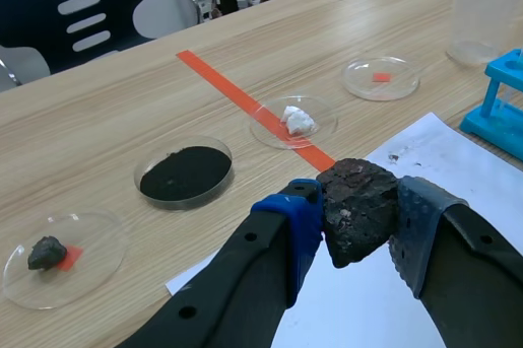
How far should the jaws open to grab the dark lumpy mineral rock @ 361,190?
2.5 centimeters
